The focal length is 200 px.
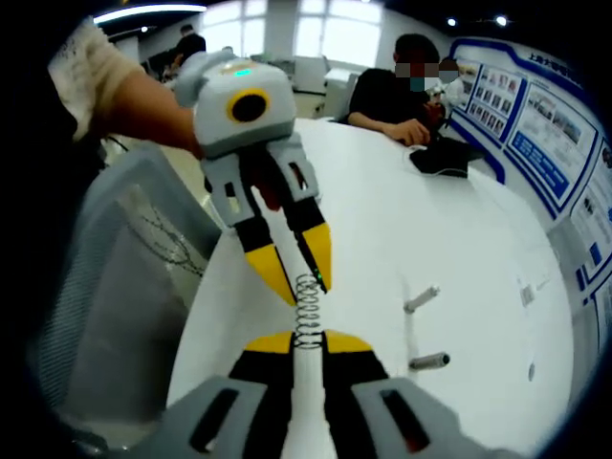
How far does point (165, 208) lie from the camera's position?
19.3 centimetres

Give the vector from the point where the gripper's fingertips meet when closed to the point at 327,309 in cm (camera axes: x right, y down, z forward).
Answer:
(1.6, 1.8, 8.6)

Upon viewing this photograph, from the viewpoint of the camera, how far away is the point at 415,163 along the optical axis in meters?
0.441

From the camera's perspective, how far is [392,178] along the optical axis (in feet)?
1.271

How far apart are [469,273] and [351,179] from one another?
276 mm

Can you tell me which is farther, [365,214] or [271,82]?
[365,214]

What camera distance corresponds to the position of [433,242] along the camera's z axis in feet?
0.947

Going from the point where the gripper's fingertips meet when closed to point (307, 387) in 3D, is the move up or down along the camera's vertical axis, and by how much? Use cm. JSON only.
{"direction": "down", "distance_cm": 8.5}

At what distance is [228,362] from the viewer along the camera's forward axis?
6.39 inches

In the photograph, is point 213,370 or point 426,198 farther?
point 426,198

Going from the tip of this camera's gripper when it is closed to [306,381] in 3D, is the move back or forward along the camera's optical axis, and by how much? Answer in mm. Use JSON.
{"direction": "forward", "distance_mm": 35}

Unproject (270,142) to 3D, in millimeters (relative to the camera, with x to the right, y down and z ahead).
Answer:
(-32, -76, 149)

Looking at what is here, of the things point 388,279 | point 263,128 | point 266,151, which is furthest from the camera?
point 388,279

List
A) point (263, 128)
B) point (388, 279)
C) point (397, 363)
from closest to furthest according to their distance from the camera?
point (263, 128), point (397, 363), point (388, 279)

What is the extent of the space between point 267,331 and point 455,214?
41.4 cm

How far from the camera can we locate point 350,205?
1.046ft

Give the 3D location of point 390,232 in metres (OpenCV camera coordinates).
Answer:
(0.124, -0.006, 0.290)

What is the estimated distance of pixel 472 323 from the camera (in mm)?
201

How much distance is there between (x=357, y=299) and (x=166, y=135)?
305mm

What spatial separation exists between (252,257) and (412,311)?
19.8cm

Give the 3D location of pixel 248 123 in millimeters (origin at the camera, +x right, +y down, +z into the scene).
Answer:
(-42, -77, 118)

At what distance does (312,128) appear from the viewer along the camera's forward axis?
19.85 inches

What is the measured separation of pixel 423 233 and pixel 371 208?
3.87 inches

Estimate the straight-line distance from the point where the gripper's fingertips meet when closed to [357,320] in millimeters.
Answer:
99

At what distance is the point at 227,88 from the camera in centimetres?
8.7

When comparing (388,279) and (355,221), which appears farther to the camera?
(355,221)

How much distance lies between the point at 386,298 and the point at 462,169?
1.663ft
